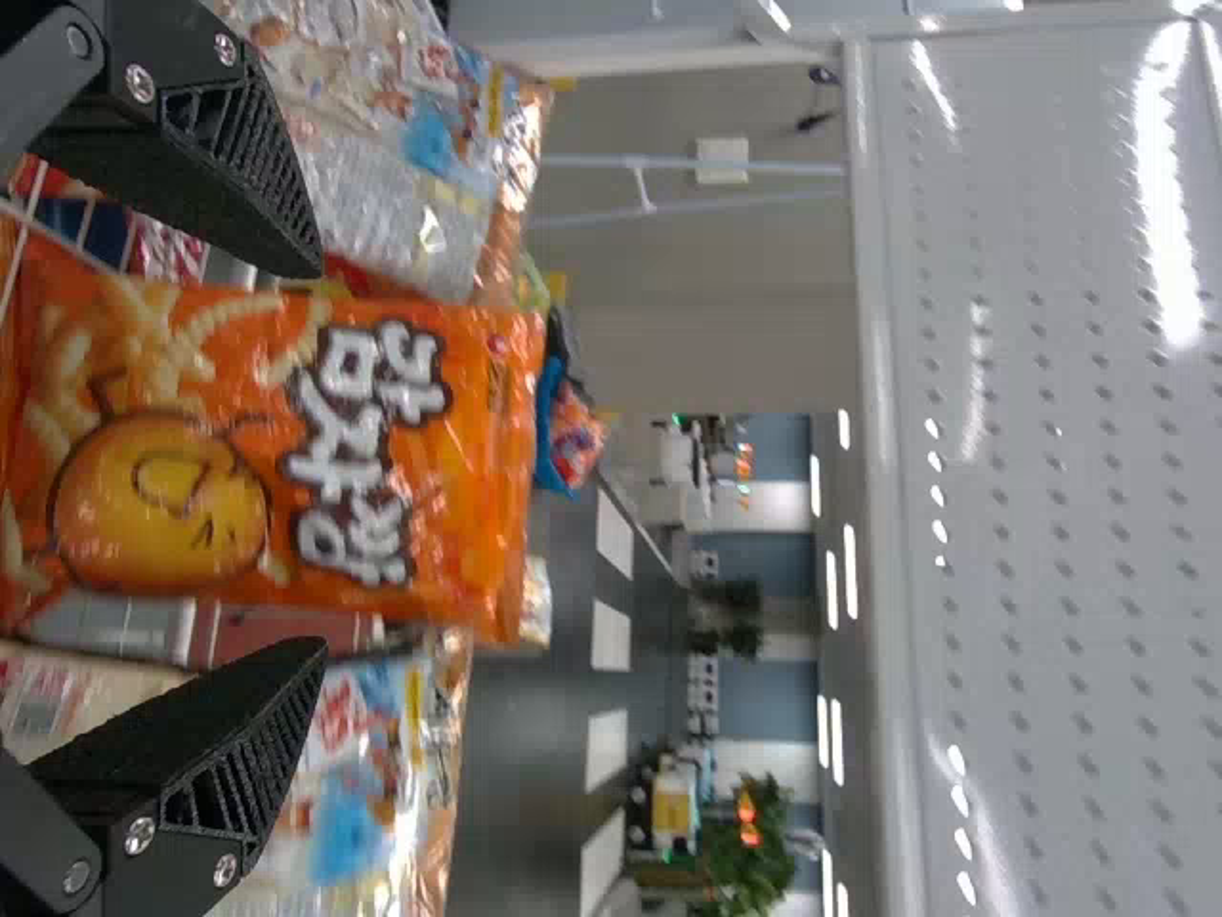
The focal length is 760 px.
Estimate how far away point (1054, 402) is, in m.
0.339
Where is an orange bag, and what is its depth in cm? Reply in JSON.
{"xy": [214, 444], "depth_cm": 30.4}
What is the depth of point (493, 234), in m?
0.406
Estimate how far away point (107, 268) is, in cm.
34.3
